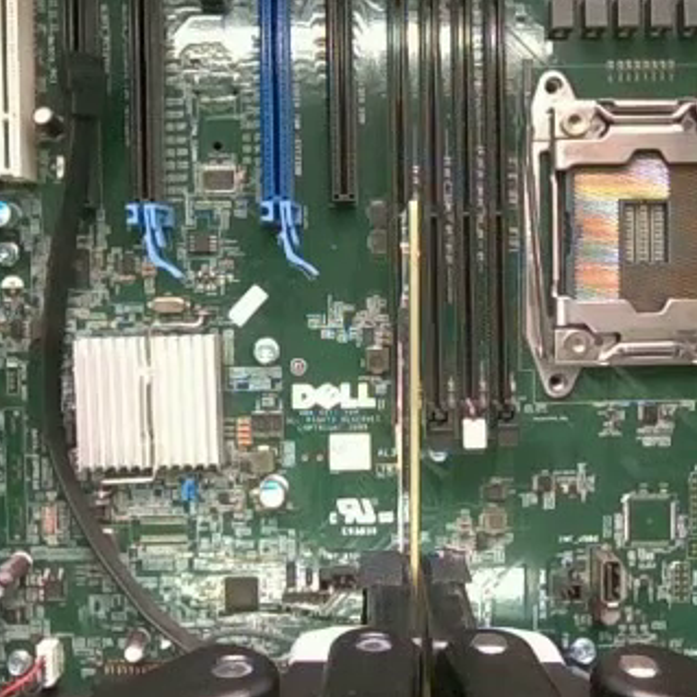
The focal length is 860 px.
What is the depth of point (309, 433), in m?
0.278
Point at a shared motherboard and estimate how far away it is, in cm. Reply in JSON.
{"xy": [501, 195], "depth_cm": 27.4}
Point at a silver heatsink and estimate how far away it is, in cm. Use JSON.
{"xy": [147, 392], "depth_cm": 26.9}
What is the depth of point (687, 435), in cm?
27.9
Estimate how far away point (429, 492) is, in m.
0.279
